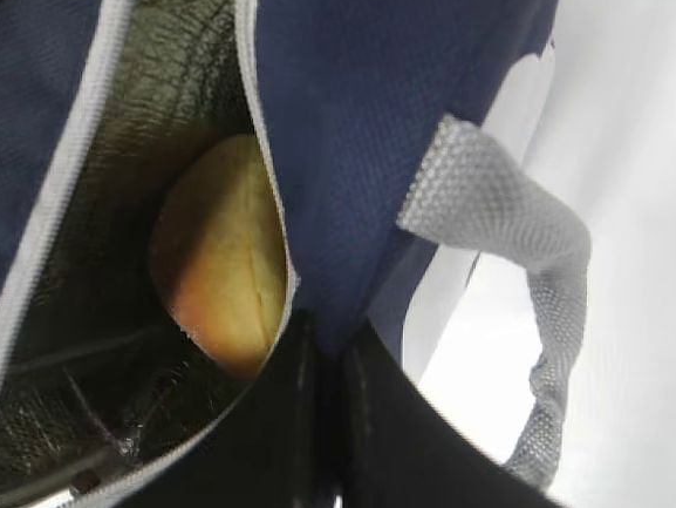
What's the depth to point 411,402? Tell me briefly.
=> Roughly 84 millimeters.
What depth would a depth sensor at the camera report for point 651,332? Tell me briefly.
=> About 330 millimeters from the camera.
Say the depth of point 400,433. Answer in a sentence.
=> That's 76 millimeters.
Figure out the depth difference between point 609,38 and the closer point 377,468
Tell me briefly.
=> Roughly 266 millimeters.
Along the viewing direction, how far away is point 554,153? Answer in a sentence.
=> That's 340 millimeters.
What's the z-distance of point 339,278 from the camera? Tell me briefly.
=> 106 millimeters from the camera.
